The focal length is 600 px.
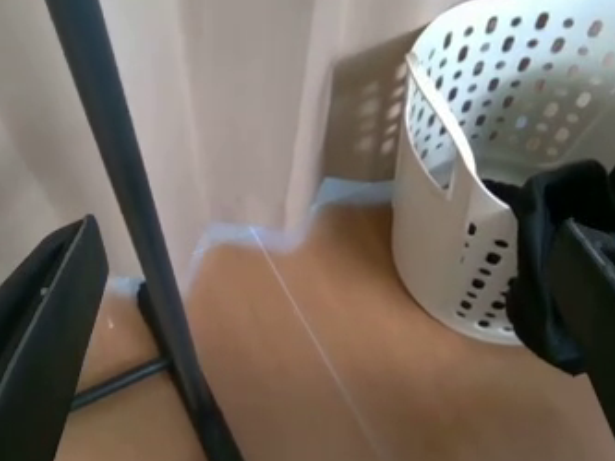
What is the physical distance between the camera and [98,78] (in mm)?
300

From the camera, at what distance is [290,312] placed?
2.866ft

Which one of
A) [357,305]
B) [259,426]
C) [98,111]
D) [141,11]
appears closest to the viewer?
[98,111]

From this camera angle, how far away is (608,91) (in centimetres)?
86.1

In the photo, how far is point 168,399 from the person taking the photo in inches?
31.07

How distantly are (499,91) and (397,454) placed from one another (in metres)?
0.53

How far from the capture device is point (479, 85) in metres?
0.88

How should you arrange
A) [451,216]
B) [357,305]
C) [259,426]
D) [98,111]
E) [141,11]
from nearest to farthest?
[98,111]
[141,11]
[451,216]
[259,426]
[357,305]

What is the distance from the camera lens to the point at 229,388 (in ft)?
2.64

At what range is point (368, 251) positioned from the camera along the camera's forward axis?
0.94m

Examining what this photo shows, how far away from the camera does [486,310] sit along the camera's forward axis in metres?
0.76

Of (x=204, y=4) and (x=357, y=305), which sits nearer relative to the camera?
(x=204, y=4)

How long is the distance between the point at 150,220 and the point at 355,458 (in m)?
0.49

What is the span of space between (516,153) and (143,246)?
73.2 cm

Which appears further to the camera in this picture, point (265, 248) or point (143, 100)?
point (265, 248)

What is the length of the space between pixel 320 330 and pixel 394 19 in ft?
1.38

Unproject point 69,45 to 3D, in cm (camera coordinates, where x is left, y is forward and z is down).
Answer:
(11.0, 28.1, -8.6)

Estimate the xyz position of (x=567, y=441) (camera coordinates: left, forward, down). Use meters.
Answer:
(-0.341, 0.783, 0.277)

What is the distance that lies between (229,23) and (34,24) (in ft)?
0.65

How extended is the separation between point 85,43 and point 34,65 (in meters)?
0.29

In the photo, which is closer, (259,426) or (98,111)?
(98,111)

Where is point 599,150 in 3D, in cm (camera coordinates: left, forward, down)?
(-42.8, 90.7, -11.7)

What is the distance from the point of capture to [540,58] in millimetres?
859
